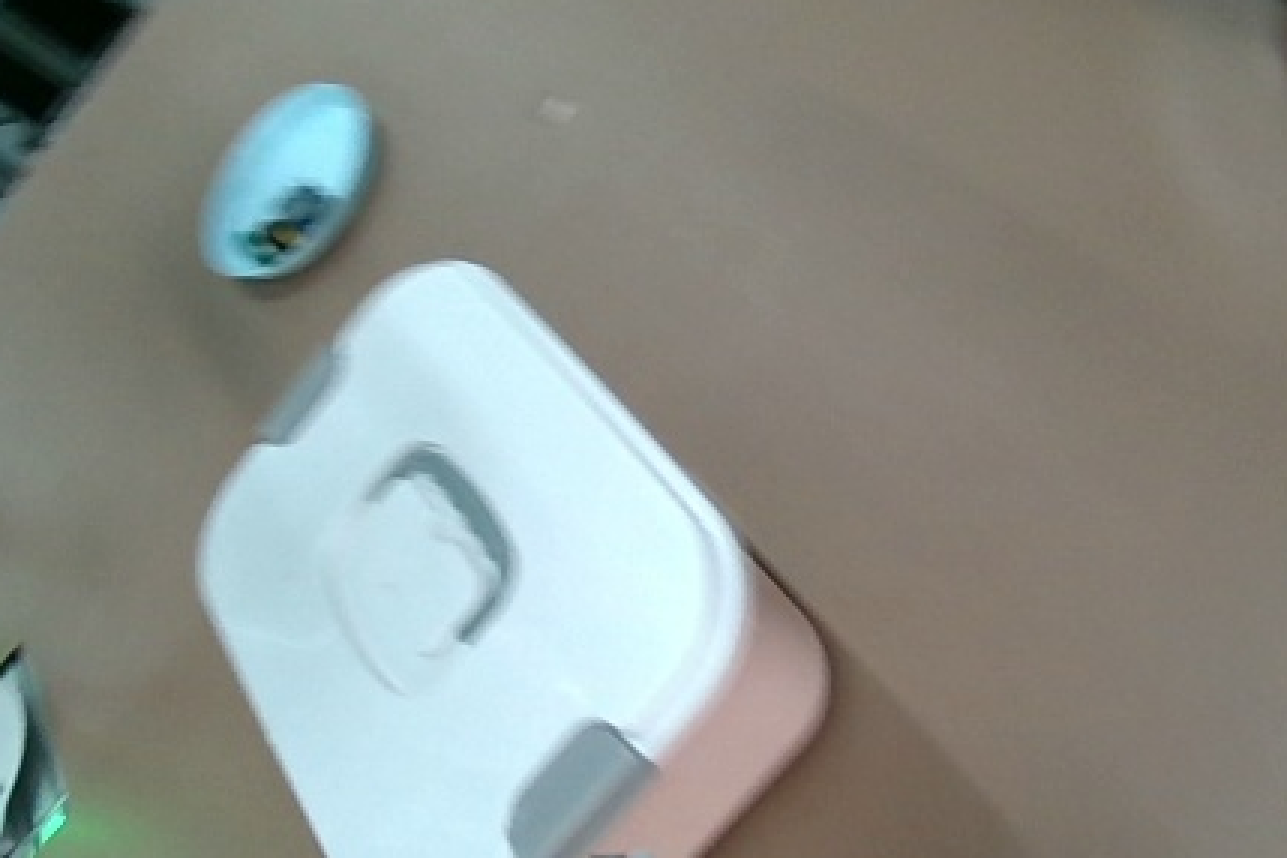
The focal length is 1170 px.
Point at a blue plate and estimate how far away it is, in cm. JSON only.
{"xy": [289, 190], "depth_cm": 99.5}
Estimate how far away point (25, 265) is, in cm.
123.3
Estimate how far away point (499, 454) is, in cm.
54.3
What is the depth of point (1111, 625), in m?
0.534
